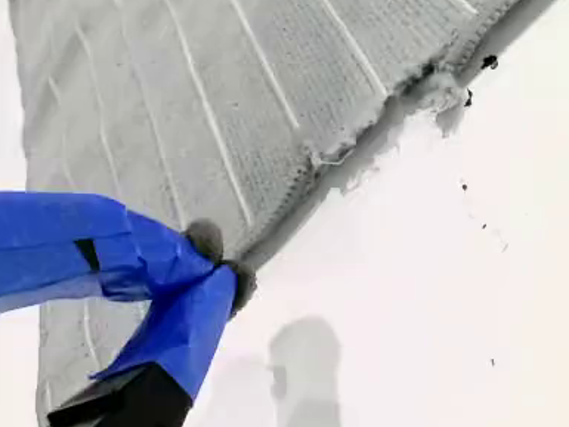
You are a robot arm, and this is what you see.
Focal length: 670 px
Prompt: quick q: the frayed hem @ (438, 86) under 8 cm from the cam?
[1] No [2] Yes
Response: 1

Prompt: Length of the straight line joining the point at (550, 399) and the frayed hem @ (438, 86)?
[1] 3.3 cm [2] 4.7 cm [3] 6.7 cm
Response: 3

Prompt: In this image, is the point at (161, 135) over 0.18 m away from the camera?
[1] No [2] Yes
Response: 2

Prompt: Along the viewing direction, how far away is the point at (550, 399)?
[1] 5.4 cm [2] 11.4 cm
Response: 2

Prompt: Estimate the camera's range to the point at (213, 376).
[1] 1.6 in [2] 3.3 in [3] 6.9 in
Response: 3

